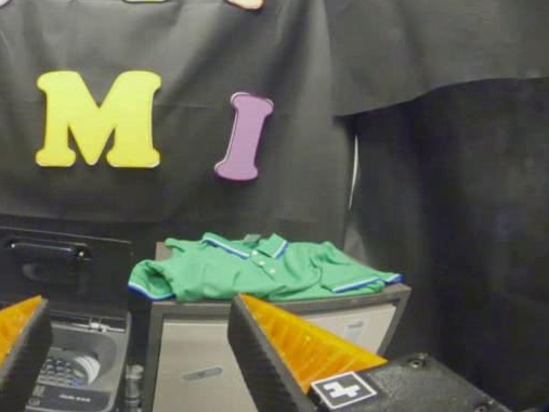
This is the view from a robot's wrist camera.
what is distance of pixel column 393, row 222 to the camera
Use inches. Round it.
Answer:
The depth is 38 in.
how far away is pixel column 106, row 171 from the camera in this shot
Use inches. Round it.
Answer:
35 in or so.
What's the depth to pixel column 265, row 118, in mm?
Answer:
I'd say 1066 mm.
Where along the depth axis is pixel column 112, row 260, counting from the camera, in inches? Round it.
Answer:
Its depth is about 26 in.
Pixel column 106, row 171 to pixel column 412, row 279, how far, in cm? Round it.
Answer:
approx 93 cm
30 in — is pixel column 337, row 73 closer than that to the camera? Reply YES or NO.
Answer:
NO
